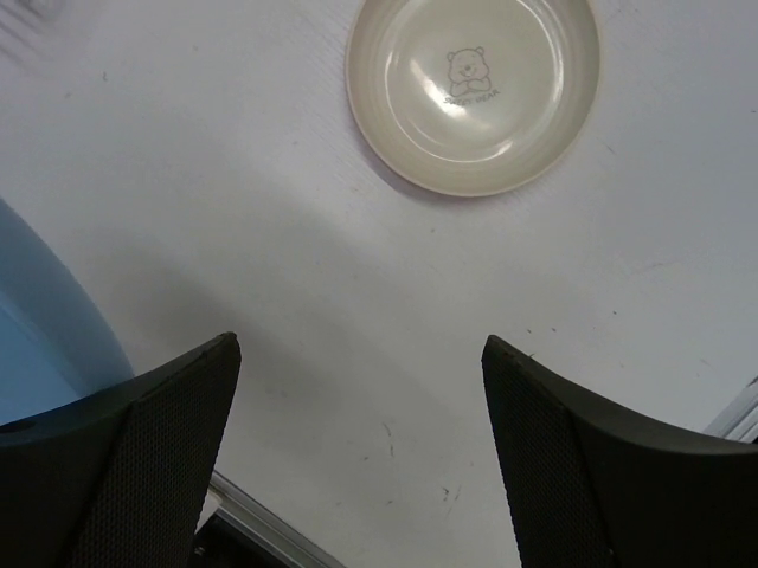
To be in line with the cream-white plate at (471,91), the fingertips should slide 8.3 centimeters to the right.
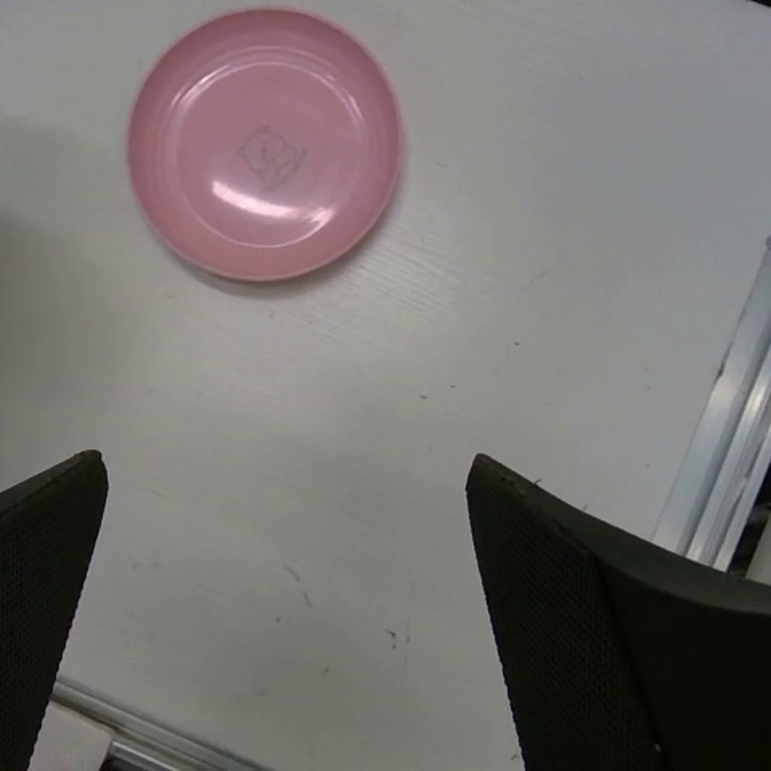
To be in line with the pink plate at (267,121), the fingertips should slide 3.0 centimeters to the left.
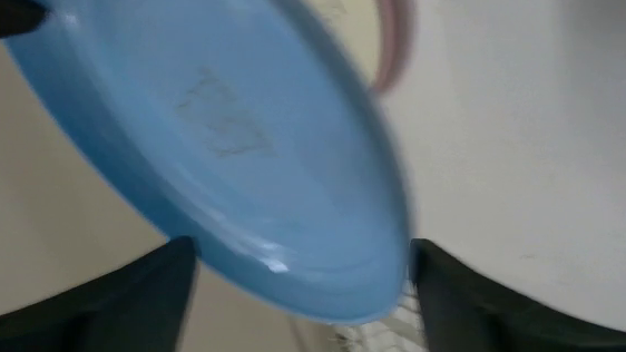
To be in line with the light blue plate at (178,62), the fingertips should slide 5.1 centimeters to the left.
